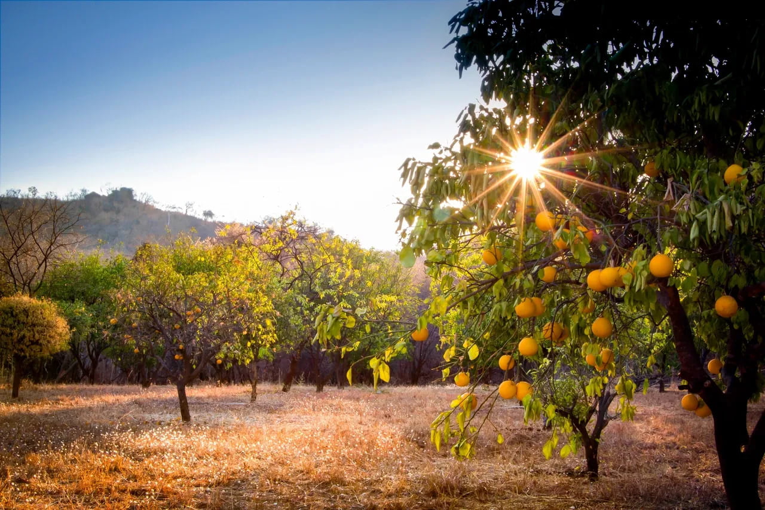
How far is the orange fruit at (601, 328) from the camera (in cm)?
223.0
